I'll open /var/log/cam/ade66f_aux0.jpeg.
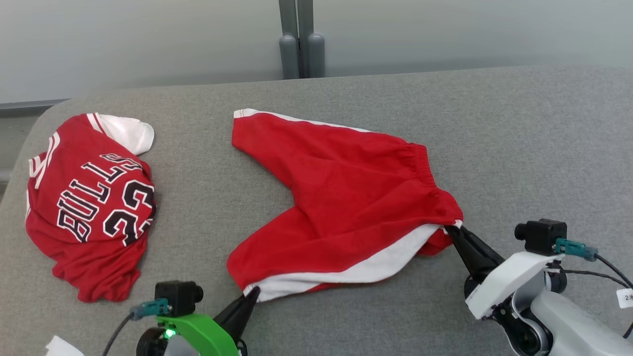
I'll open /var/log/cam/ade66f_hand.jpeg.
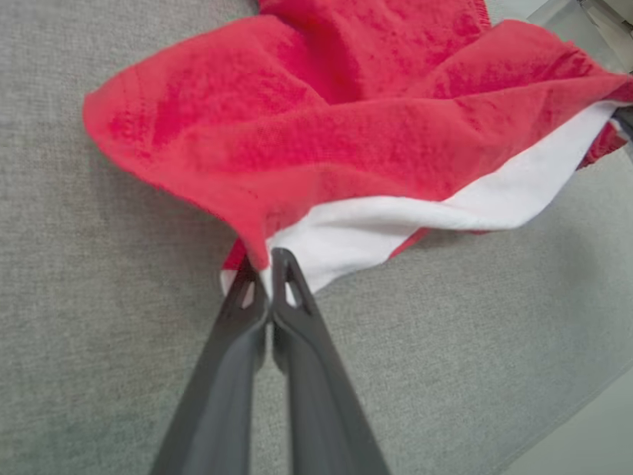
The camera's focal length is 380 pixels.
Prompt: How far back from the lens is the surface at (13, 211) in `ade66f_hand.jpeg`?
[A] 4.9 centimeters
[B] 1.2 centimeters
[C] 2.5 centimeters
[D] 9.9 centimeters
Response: [D] 9.9 centimeters

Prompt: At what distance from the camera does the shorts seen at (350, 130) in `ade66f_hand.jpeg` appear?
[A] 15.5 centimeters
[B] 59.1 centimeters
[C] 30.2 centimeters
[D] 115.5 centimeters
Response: [A] 15.5 centimeters

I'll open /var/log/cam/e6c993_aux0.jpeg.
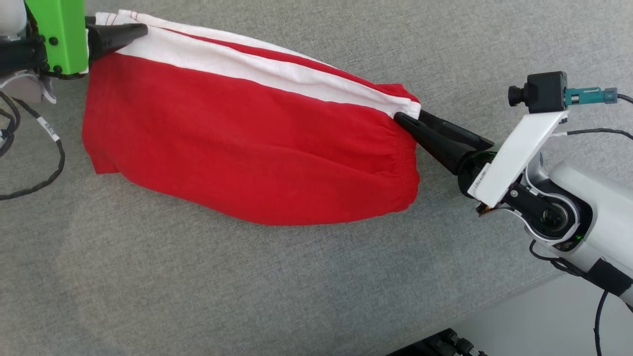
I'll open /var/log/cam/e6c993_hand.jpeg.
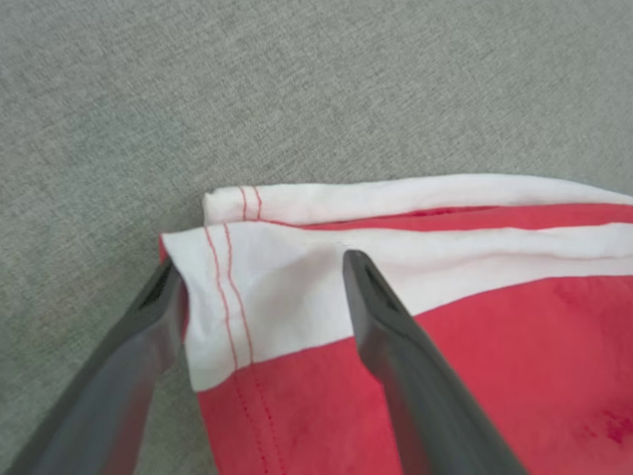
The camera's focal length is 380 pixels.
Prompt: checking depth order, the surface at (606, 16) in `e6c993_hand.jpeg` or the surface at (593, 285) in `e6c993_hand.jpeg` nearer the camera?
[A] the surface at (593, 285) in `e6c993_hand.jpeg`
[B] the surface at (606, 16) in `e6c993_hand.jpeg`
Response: [A] the surface at (593, 285) in `e6c993_hand.jpeg`

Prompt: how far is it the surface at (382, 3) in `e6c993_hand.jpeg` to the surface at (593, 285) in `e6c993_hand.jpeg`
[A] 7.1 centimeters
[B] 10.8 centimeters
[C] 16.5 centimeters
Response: [C] 16.5 centimeters

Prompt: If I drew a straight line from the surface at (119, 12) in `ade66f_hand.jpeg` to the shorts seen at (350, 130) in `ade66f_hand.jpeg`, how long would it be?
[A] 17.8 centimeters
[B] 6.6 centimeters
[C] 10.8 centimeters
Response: [C] 10.8 centimeters

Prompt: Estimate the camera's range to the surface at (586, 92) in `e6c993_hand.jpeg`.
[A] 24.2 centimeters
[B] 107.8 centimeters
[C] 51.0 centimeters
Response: [A] 24.2 centimeters

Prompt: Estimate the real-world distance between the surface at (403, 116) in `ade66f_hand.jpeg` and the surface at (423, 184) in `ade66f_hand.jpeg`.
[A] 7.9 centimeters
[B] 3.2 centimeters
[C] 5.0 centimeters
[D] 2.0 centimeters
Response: [B] 3.2 centimeters

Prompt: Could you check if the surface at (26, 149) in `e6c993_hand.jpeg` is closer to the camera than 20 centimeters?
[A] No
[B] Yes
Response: [B] Yes

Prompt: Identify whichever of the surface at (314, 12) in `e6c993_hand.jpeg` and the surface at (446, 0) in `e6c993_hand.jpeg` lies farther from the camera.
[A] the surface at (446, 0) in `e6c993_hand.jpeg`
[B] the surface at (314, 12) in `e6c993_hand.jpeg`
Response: [A] the surface at (446, 0) in `e6c993_hand.jpeg`

